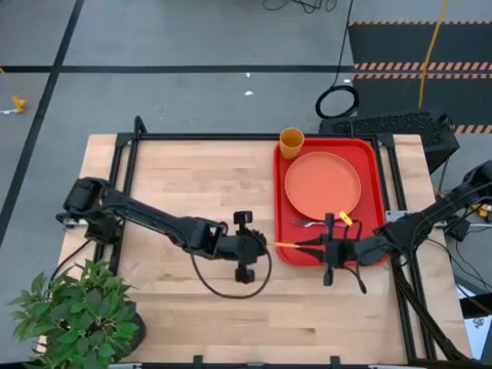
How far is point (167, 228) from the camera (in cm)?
69.0
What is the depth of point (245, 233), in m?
0.851
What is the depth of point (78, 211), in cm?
67.3
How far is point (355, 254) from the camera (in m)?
0.797
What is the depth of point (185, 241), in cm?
69.4
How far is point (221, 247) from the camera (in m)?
0.717
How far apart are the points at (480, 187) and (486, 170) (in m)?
0.041
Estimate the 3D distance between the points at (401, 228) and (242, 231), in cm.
38.5
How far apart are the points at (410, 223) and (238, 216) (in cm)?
41.6
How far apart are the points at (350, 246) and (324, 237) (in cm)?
6.5
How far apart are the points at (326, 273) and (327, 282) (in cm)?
2.2
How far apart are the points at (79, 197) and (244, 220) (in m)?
0.382
